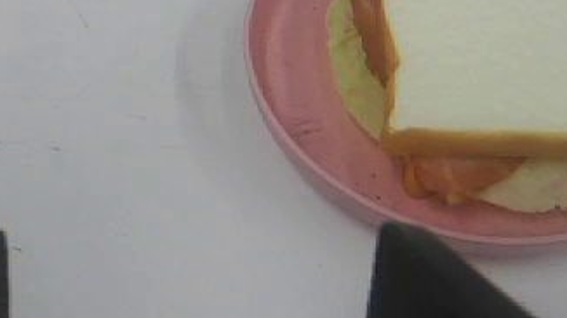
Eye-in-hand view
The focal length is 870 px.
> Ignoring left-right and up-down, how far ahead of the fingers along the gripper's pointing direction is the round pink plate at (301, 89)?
11.5 in.
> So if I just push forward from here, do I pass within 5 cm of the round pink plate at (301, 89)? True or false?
False.
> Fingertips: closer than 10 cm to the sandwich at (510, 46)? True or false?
False.
